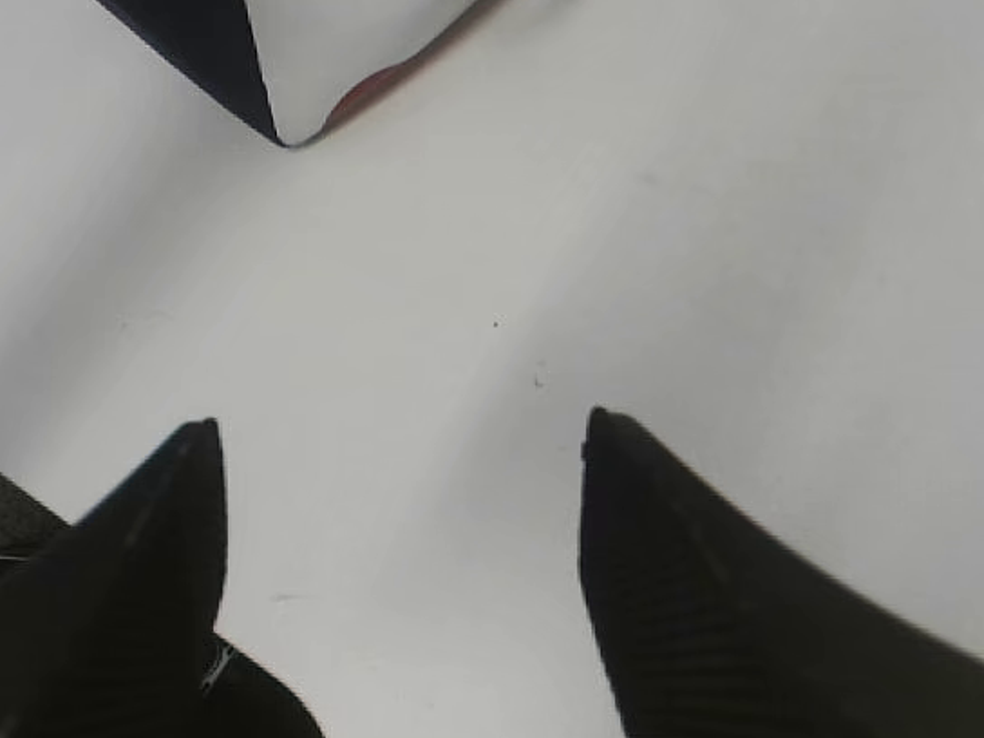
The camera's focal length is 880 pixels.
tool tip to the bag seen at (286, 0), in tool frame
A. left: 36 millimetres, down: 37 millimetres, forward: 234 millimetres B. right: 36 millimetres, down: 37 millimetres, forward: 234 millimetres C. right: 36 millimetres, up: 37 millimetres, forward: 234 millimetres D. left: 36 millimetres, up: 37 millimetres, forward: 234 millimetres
D.
